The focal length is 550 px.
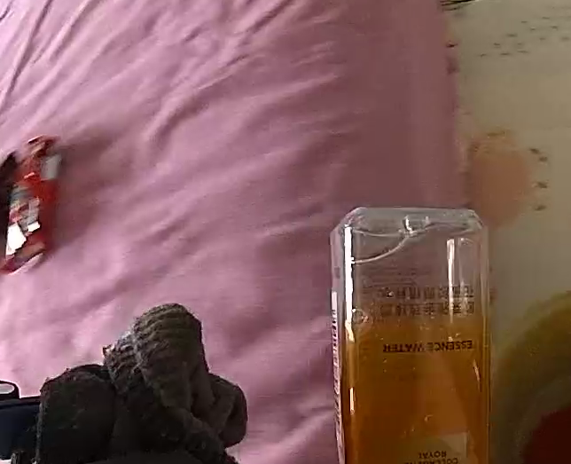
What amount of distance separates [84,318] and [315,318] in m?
0.15

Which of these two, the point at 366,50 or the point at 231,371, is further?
the point at 366,50

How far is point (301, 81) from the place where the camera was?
1.065ft

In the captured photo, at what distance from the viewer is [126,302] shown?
0.998 feet

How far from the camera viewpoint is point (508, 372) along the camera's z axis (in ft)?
1.55

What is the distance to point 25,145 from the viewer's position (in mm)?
448

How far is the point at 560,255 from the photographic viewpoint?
68.2 centimetres

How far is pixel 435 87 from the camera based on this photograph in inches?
18.43

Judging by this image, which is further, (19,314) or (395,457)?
(19,314)

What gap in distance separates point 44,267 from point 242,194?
161 mm

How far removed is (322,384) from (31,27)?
22.37 inches

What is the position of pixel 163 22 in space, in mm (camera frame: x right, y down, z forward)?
(-105, -173, 418)

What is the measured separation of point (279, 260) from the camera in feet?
0.90

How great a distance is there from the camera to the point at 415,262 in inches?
3.76

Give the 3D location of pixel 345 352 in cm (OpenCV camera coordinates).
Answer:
(1.1, 2.2, 9.8)

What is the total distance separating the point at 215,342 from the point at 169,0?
0.31m

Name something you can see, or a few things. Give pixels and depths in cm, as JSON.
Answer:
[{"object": "amber bottle", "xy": [412, 402], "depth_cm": 9.3}, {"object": "pink bed", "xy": [191, 29], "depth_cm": 39.4}, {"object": "sock", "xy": [164, 402], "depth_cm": 13.1}]

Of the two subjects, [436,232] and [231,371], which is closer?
[436,232]
